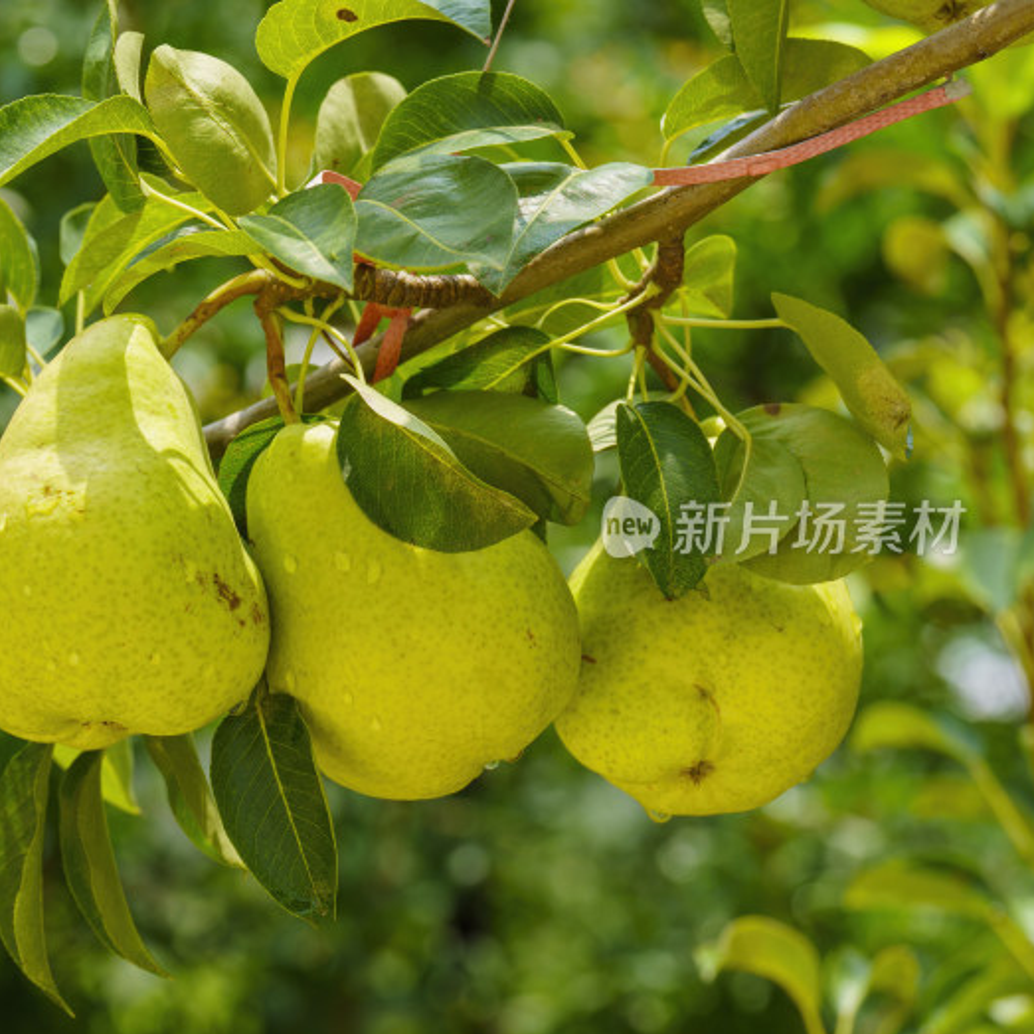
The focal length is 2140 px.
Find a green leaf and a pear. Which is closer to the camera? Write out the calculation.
Green leaf: at (20, 862), depth ~ 55.4 cm
Pear: at (101, 558), depth ~ 47.4 cm
Comparison: 47.4 < 55.4
Closer: pear
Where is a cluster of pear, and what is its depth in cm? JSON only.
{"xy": [354, 617], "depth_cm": 50.1}
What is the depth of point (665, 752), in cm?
54.5
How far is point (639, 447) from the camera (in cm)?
52.3
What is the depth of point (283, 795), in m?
0.511
